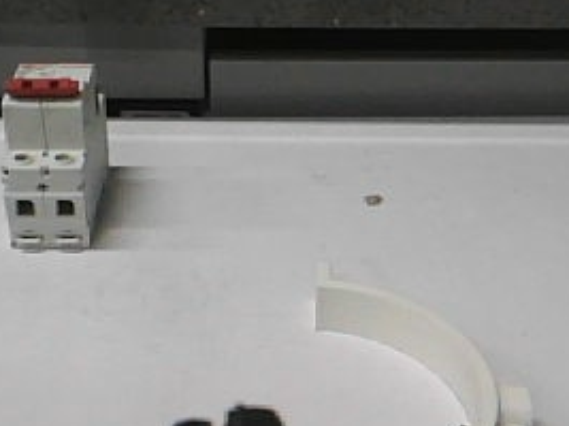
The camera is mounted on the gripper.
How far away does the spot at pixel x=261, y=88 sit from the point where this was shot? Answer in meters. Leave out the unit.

0.580

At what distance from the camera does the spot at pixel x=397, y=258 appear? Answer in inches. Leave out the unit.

18.3

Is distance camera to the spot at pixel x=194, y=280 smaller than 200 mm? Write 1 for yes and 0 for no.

0

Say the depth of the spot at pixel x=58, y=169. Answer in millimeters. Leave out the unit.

444

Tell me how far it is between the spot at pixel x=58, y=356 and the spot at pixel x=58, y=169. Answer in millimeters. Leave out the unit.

86

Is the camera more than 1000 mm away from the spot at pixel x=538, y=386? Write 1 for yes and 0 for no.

0

